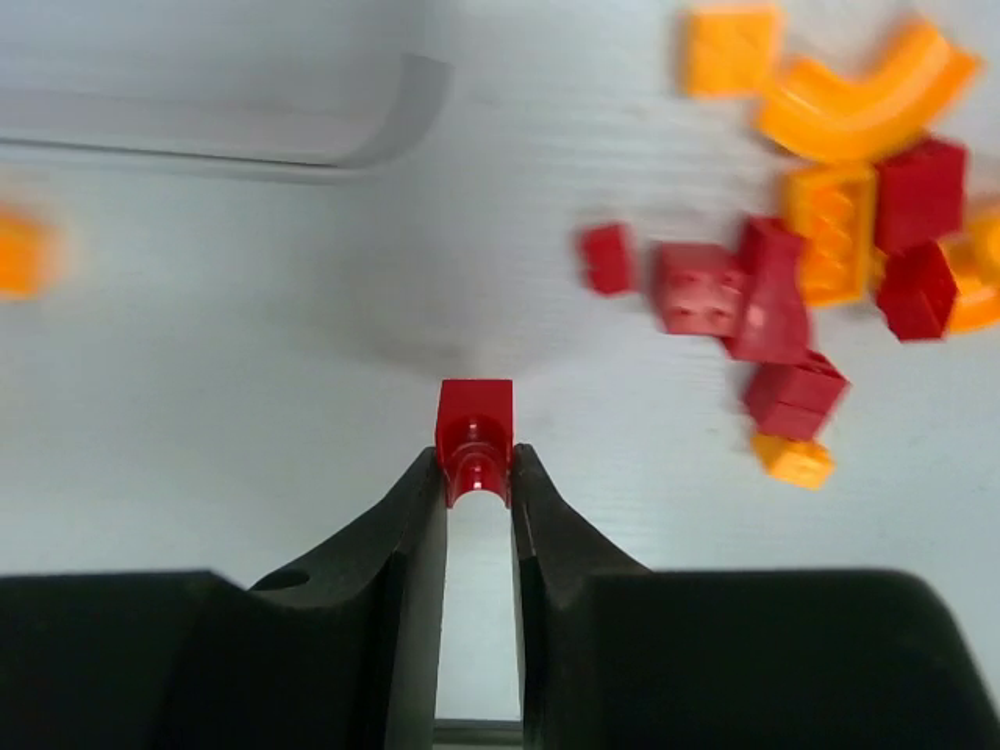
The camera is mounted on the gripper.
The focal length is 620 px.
- fingertips → the small red lego: 1.3 centimeters
